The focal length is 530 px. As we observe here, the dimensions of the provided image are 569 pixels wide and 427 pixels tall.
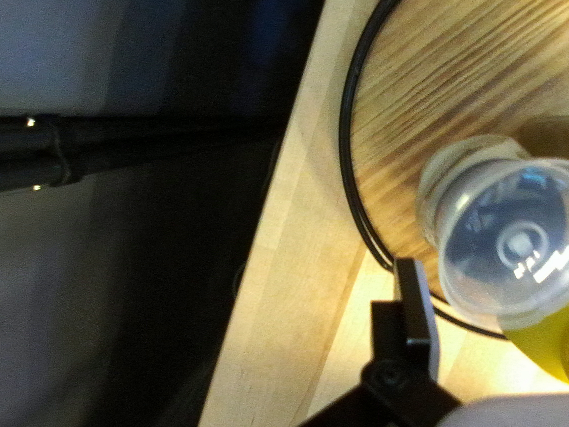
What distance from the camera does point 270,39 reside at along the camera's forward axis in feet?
2.636

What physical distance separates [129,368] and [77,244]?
0.834 feet

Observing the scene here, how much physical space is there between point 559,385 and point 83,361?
0.434 meters

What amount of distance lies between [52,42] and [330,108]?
191 millimetres

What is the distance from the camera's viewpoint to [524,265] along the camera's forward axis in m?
0.168

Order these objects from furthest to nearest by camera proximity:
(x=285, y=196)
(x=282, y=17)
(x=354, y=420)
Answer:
1. (x=282, y=17)
2. (x=285, y=196)
3. (x=354, y=420)

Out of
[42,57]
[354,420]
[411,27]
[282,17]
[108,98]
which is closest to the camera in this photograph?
[354,420]

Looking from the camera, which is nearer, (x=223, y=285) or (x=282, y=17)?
(x=282, y=17)

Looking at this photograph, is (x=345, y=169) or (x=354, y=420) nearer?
(x=354, y=420)

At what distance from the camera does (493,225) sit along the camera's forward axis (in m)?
0.168

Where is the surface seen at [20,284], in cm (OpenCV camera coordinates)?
(-19.1, 5.3, 40.9)

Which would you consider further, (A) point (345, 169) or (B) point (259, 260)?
(B) point (259, 260)

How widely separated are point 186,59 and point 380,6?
322 millimetres

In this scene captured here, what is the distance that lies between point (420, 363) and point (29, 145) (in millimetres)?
339

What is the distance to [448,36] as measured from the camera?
0.941 ft

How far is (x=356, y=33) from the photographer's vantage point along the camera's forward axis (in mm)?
318

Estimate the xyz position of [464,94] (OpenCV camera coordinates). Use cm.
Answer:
(10.1, -6.7, 29.0)

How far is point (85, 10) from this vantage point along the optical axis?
393 mm

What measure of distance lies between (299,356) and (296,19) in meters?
0.663

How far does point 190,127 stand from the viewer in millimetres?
621

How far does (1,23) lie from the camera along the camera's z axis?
33.1 centimetres

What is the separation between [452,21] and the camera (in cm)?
28.5

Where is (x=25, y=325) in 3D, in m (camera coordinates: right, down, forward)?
(-0.198, 0.087, 0.429)
